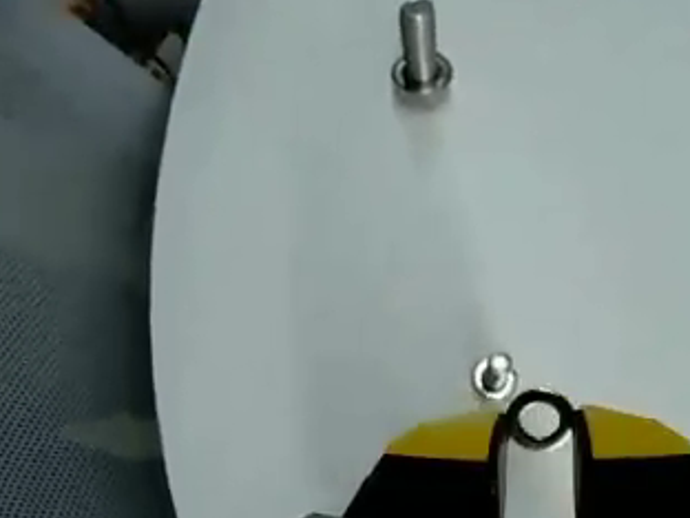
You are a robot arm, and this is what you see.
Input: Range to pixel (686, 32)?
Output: 10.0 in
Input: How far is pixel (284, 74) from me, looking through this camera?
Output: 12.3 in
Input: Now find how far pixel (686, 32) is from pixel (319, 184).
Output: 11.7 in
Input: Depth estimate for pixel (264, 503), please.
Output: 8.5 in
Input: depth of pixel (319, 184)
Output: 10.6 in
